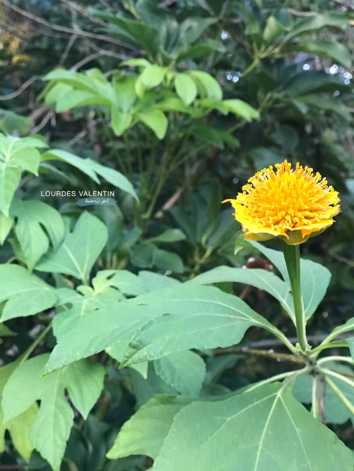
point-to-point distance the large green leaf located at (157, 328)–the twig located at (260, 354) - 10.1 centimetres
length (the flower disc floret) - 4.2 centimetres
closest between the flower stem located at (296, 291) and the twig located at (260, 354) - the flower stem
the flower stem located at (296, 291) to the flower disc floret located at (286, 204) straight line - 3.3 centimetres
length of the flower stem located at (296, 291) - 4.0 centimetres
